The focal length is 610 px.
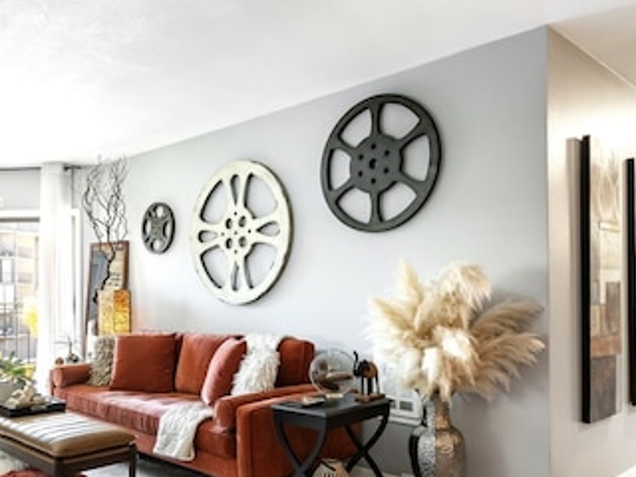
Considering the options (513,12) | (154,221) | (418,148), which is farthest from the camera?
(154,221)

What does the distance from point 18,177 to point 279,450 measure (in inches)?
181

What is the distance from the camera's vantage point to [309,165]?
4.47 meters

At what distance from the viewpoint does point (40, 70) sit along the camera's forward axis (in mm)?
3608

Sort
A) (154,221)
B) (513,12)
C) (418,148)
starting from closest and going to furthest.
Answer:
1. (513,12)
2. (418,148)
3. (154,221)

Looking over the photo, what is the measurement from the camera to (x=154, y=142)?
547cm

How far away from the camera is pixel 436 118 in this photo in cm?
384

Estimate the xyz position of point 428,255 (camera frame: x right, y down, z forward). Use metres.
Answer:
(0.63, 0.11, 3.83)

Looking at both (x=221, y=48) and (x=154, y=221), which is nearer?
(x=221, y=48)

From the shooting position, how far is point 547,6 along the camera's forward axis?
327 centimetres

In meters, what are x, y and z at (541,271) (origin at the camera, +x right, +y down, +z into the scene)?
(1.12, 0.18, 3.42)

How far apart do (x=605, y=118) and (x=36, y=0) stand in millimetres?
3285

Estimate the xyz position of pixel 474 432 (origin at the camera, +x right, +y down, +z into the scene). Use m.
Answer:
(0.85, 1.09, 3.56)

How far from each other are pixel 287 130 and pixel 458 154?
138cm

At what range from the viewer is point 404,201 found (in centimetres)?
395

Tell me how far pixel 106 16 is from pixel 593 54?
274cm

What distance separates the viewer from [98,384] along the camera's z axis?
15.2ft

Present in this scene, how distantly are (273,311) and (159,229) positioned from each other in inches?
62.3

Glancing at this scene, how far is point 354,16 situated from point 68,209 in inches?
169

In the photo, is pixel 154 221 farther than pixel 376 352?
Yes

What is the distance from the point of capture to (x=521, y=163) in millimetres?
3514

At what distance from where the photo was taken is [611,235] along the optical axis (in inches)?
158
